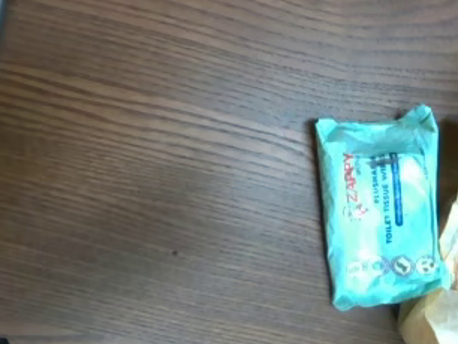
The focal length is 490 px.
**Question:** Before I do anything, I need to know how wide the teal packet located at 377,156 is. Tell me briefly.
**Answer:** Roughly 70 millimeters.

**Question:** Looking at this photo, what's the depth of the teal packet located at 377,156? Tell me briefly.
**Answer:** Roughly 306 millimeters from the viewpoint.

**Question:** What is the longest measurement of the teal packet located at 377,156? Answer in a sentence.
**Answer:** It measures roughly 119 millimeters.

